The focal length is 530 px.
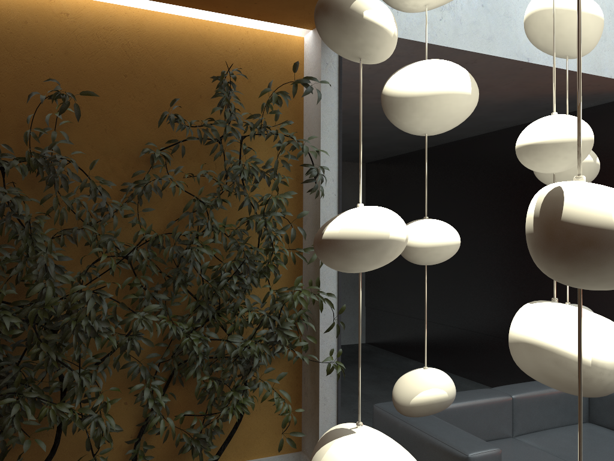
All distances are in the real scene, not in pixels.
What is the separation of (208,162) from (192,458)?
5.59 feet

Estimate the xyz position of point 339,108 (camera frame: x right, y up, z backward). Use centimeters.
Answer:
(19, 73, -317)

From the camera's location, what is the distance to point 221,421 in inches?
108

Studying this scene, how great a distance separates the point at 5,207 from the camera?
2.68 metres

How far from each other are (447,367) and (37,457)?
5.35m

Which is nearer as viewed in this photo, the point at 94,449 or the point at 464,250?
the point at 94,449

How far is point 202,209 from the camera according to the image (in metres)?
2.82

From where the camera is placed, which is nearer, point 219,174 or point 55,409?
point 55,409

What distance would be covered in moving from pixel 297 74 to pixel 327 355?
174 centimetres

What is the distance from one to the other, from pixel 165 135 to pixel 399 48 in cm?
167

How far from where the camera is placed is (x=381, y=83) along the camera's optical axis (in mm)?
4343

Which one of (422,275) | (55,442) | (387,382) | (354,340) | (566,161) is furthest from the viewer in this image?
(354,340)

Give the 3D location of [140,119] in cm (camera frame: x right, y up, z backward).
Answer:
(-92, 61, -295)

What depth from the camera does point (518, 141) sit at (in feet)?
1.80

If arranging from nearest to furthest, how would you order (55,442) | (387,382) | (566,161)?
(566,161), (55,442), (387,382)

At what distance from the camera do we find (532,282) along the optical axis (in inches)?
224

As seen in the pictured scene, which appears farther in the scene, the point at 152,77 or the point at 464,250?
the point at 464,250

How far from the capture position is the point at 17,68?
107 inches

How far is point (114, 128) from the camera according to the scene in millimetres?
2892

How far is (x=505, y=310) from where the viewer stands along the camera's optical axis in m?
6.03

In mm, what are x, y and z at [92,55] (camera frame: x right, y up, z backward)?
(-1153, 937, -2851)

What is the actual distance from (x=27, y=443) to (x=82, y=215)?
3.69 ft

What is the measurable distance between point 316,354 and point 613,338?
272 cm
